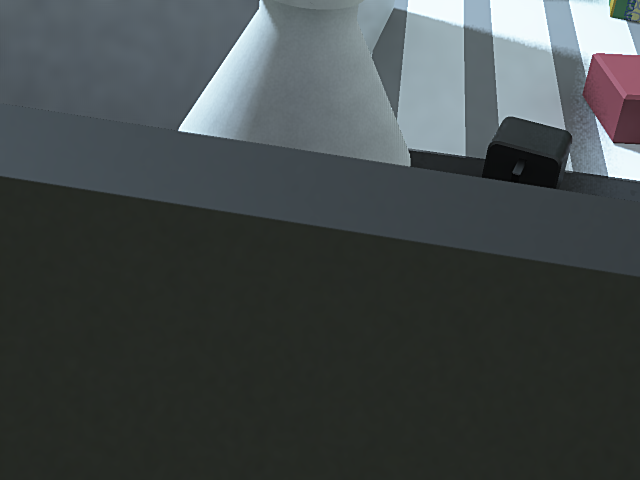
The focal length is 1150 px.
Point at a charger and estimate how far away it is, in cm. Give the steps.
Location: (528, 153)
Edges: (489, 145), (566, 161)
Size in the image = sqrt((566 - 489)^2 + (161 - 145)^2) = 79 px
Real size ≈ 3.9 cm
Distance from the camera = focal length * real size / size in the image = 1150 * 3.9 / 79 = 56.8 cm
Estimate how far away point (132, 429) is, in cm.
17.7
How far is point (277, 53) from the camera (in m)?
0.297
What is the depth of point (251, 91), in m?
0.300
